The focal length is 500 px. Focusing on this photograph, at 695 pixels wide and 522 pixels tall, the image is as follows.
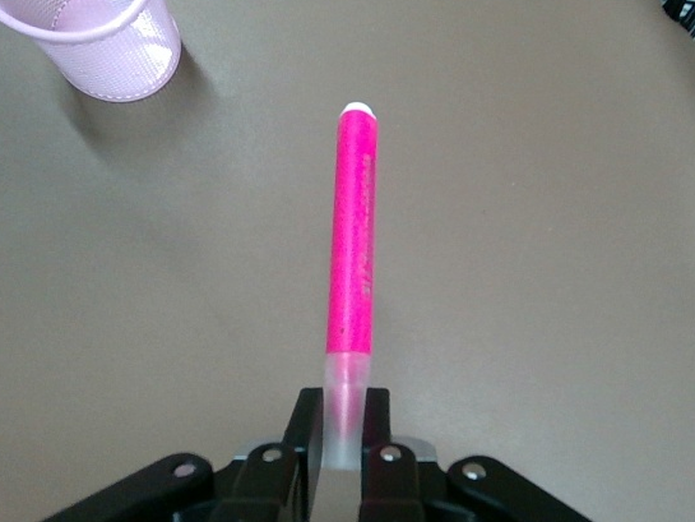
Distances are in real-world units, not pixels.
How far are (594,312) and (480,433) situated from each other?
0.135 metres

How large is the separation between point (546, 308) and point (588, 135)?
147 mm

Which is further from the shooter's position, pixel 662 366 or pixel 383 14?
pixel 662 366

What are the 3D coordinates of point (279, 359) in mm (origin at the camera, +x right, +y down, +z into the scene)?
(-47, 69, 352)

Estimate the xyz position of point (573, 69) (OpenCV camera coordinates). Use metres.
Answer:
(0.187, -0.158, 0.394)

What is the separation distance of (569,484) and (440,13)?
0.384 meters

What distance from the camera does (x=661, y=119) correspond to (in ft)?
1.328

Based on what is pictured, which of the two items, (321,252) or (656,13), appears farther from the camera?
(656,13)

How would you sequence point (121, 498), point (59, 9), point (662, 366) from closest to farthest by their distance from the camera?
point (121, 498) < point (59, 9) < point (662, 366)

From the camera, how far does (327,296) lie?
359mm

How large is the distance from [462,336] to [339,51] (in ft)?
0.764

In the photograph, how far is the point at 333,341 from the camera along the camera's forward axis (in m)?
0.156

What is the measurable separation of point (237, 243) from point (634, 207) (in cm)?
32.2

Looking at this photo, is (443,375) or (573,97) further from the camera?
(573,97)

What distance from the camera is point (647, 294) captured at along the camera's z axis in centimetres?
39.7

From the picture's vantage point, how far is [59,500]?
32.9 cm

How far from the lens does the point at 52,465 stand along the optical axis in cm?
32.9

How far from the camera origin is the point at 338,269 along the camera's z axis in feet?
0.522

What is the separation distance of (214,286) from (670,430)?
15.10 inches

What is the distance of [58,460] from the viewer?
0.329 metres

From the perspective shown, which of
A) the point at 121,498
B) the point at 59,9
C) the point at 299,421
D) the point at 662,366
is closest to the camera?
the point at 121,498

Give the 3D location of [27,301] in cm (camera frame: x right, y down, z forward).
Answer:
(-20.7, 2.6, 33.0)

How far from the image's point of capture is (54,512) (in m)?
0.328
